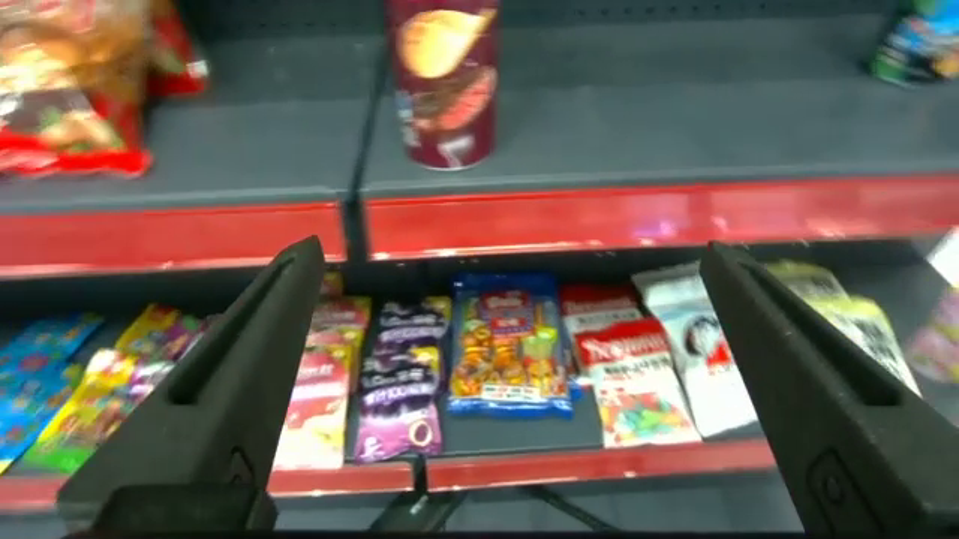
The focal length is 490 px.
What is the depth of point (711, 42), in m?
0.492
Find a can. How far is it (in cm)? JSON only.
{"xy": [441, 29], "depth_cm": 27.5}
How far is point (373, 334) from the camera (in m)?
0.742
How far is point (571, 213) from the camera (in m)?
0.324
